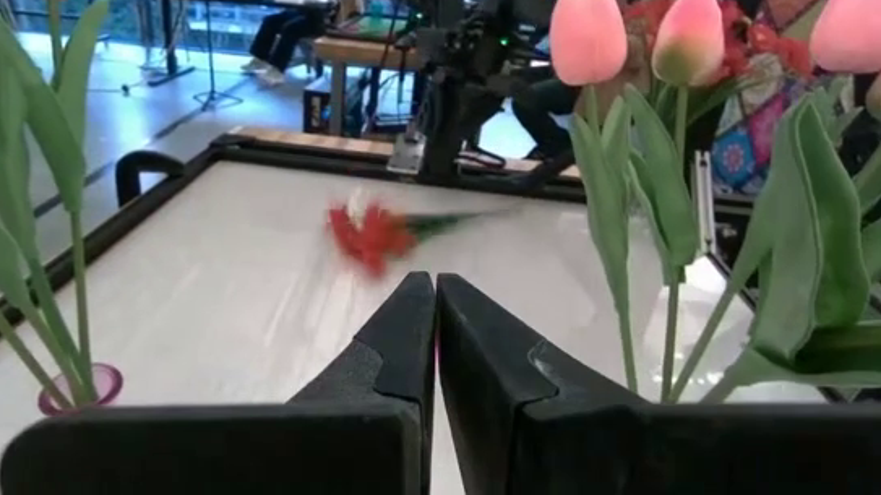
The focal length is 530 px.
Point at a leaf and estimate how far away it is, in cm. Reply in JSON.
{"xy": [669, 197], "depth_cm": 26.7}
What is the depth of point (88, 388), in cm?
26.3
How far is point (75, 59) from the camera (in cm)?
24.5
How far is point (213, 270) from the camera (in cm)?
56.1
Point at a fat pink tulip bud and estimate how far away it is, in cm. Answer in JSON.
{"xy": [586, 26], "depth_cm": 22.3}
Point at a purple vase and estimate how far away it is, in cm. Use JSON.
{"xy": [107, 378], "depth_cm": 27.2}
